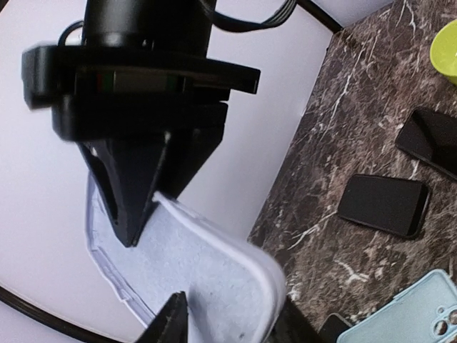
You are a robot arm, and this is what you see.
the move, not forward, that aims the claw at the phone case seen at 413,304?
The move is 20.1 cm to the right and 11.5 cm down.
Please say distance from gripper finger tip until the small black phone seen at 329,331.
It's 4.6 cm.
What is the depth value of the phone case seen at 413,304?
It's roughly 18.0 cm from the lens.
